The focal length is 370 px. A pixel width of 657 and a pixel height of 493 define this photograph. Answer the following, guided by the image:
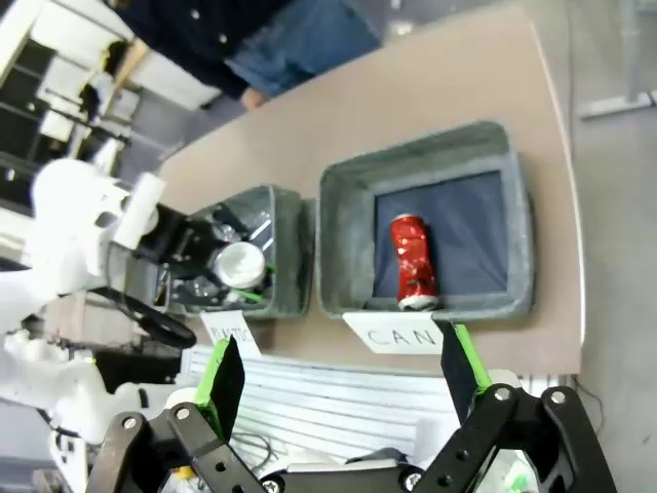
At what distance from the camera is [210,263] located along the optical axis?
418mm

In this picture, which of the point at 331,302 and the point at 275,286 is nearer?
the point at 331,302

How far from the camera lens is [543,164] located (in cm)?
46.6

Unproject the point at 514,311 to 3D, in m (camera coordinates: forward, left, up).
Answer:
(0.417, -0.228, -0.070)

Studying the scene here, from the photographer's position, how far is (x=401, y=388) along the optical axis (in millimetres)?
646

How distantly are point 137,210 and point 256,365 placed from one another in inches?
23.65

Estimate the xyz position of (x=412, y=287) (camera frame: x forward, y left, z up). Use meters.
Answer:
(0.491, -0.111, -0.044)

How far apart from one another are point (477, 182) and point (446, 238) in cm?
9.8

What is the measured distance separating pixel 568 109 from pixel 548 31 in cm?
43.9

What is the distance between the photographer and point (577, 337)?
1.254 ft

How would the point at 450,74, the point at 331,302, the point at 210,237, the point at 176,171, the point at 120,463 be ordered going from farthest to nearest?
the point at 176,171
the point at 450,74
the point at 331,302
the point at 210,237
the point at 120,463

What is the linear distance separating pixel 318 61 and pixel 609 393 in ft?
4.156

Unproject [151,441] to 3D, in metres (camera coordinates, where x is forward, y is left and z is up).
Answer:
(0.090, 0.051, -0.054)

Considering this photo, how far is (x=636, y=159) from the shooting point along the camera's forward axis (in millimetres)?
918

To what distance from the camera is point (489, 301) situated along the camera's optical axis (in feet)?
1.534

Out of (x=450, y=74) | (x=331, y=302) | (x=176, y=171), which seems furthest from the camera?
(x=176, y=171)

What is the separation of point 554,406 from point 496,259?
0.425 m

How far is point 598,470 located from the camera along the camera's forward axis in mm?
62

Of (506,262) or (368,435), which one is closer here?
(506,262)

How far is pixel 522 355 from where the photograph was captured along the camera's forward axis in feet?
1.381

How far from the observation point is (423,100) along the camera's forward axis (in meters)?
0.627

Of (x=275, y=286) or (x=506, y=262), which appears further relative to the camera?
(x=275, y=286)

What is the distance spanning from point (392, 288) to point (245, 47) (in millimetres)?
691
